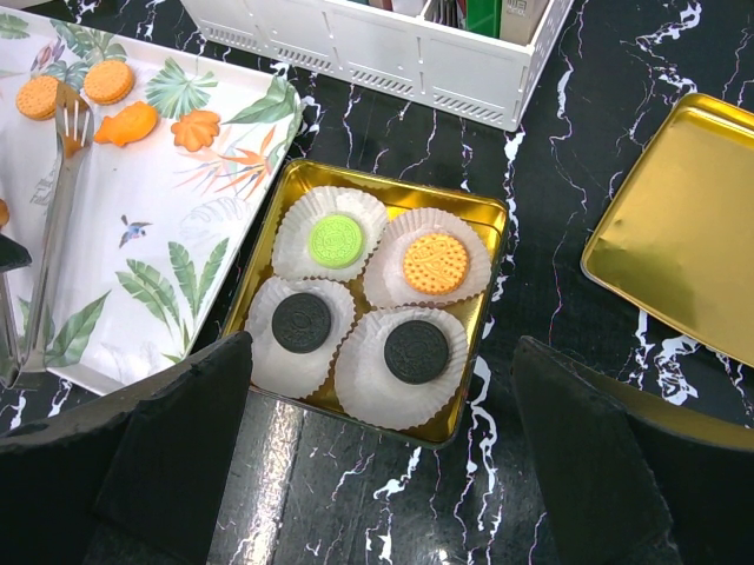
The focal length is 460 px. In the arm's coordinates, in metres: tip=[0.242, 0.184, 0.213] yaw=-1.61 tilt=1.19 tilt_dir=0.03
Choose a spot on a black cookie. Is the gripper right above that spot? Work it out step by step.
Black cookie: at (417, 352)
Going straight down, the gripper lands at: (426, 395)
Offset right in the picture ≈ -0.005 m
Offset up in the picture ≈ 0.030 m
Picture right, in the arm's axes = (cos(yaw), sin(yaw)) = (cos(-1.61), sin(-1.61)) = (-0.039, -0.999)
Picture up, in the arm's axes = (-sin(yaw), cos(yaw)) = (0.999, -0.039)
Move = offset right · picture right + offset up · picture up = -0.005 · (-0.039, -0.999) + 0.030 · (0.999, -0.039) = (0.030, 0.004) m
New position = tip + move = (0.242, 0.184) + (0.030, 0.004) = (0.272, 0.188) m
Length of the move = √(0.030² + 0.004²) = 0.030 m
Lined up (within 0.02 m)? 0.030 ≥ 0.02, so no
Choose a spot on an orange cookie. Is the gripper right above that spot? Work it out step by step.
Orange cookie: at (436, 261)
Going straight down, the gripper lands at: (426, 395)
Offset right in the picture ≈ 0.011 m
Offset up in the picture ≈ 0.097 m
Picture right, in the arm's axes = (cos(yaw), sin(yaw)) = (cos(-1.61), sin(-1.61)) = (-0.039, -0.999)
Picture up, in the arm's axes = (-sin(yaw), cos(yaw)) = (0.999, -0.039)
Move = offset right · picture right + offset up · picture up = 0.011 · (-0.039, -0.999) + 0.097 · (0.999, -0.039) = (0.096, -0.015) m
New position = tip + move = (0.242, 0.184) + (0.096, -0.015) = (0.338, 0.169) m
Length of the move = √(0.096² + (-0.015)²) = 0.097 m
Lined up (within 0.02 m)? 0.097 ≥ 0.02, so no
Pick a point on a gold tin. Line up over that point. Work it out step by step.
Gold tin: at (485, 214)
Going straight down, the gripper lands at: (426, 395)
Offset right in the picture ≈ 0.049 m
Offset up in the picture ≈ 0.125 m
Picture right, in the arm's axes = (cos(yaw), sin(yaw)) = (cos(-1.61), sin(-1.61)) = (-0.039, -0.999)
Picture up, in the arm's axes = (-sin(yaw), cos(yaw)) = (0.999, -0.039)
Move = offset right · picture right + offset up · picture up = 0.049 · (-0.039, -0.999) + 0.125 · (0.999, -0.039) = (0.123, -0.054) m
New position = tip + move = (0.242, 0.184) + (0.123, -0.054) = (0.365, 0.130) m
Length of the move = √(0.123² + (-0.054)²) = 0.134 m
Lined up before moving (within 0.02 m)? 0.134 ≥ 0.02, so no
